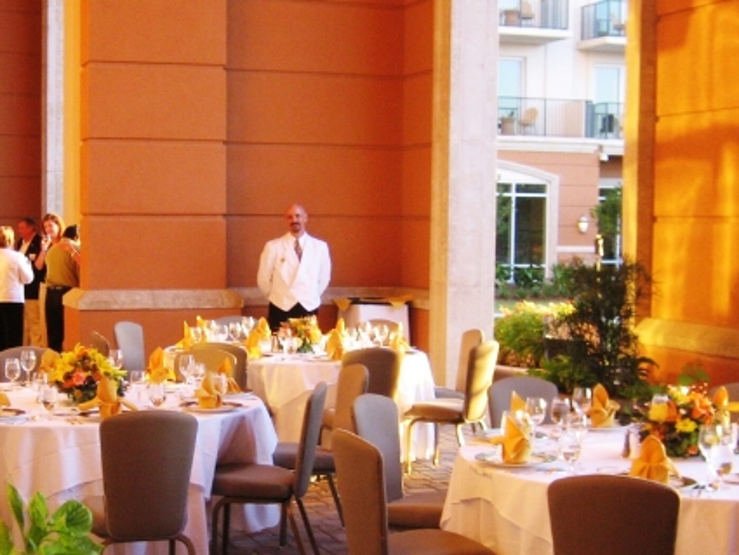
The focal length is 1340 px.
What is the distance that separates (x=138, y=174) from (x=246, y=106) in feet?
3.99

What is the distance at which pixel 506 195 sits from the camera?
107 feet

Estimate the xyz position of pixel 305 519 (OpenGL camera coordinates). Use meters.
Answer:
(-0.31, -1.16, -6.38)

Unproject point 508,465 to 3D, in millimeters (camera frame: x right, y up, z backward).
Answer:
(506, -686, -4904)

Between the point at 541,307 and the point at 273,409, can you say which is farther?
the point at 541,307

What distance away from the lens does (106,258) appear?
10518 mm

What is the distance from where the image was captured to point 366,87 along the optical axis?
11.7 metres

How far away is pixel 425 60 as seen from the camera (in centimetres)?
1128

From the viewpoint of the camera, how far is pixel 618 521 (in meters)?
4.01

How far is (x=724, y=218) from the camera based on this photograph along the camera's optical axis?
339 inches

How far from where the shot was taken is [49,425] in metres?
5.70

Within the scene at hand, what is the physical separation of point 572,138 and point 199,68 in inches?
895

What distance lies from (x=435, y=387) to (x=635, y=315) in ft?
5.15

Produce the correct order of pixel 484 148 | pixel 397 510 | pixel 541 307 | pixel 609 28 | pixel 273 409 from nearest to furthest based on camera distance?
pixel 397 510 → pixel 273 409 → pixel 484 148 → pixel 541 307 → pixel 609 28

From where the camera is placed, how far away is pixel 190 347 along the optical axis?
828 cm

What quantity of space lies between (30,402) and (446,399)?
3.44m

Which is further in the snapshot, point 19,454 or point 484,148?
point 484,148

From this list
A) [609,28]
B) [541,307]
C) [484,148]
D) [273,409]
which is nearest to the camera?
[273,409]

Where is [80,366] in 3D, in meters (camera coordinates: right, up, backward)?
(-1.33, -0.41, -6.10)

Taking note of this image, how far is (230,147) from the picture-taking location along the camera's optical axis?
1124cm

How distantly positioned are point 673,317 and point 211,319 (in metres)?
3.70

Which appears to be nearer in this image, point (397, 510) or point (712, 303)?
point (397, 510)

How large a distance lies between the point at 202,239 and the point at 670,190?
148 inches
